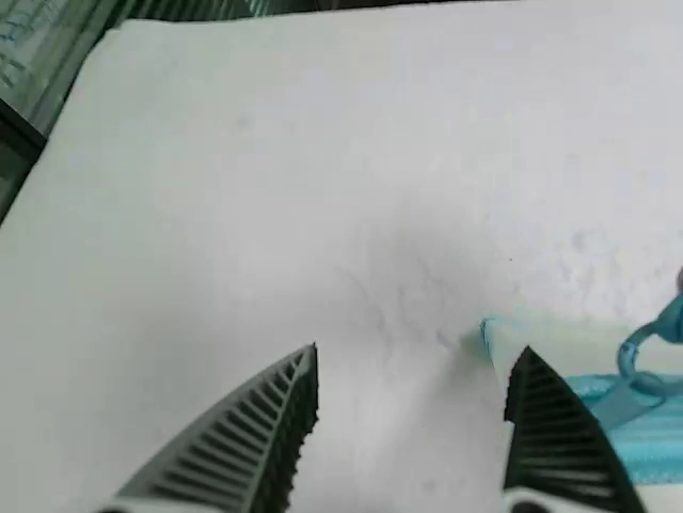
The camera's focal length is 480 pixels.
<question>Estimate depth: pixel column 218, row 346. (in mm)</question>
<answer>380 mm</answer>
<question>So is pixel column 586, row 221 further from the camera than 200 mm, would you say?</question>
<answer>yes</answer>
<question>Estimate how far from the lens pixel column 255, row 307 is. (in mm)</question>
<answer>384 mm</answer>
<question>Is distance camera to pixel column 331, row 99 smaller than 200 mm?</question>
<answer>no</answer>
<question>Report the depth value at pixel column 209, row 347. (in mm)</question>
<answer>383 mm</answer>
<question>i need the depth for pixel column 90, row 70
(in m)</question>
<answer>0.584 m</answer>
